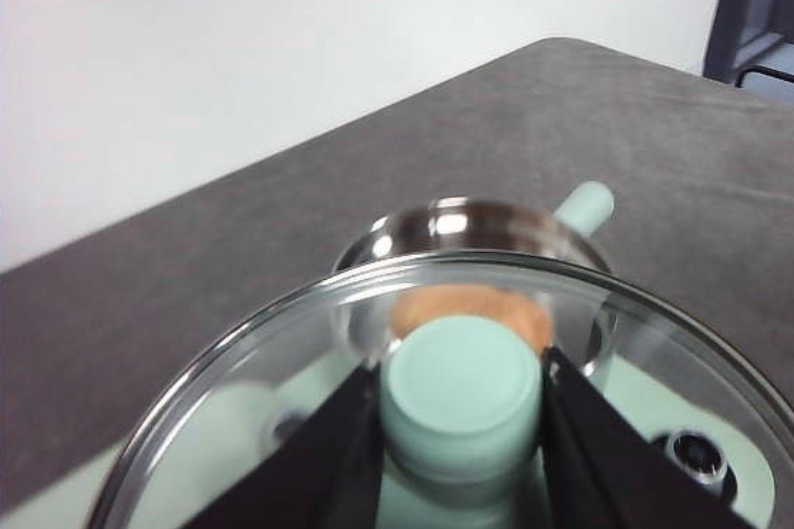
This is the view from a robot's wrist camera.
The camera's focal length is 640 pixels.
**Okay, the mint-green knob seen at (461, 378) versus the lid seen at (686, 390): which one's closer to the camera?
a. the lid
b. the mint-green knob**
b.

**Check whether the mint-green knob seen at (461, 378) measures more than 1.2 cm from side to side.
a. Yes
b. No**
a.

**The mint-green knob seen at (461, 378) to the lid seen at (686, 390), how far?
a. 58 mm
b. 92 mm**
b.

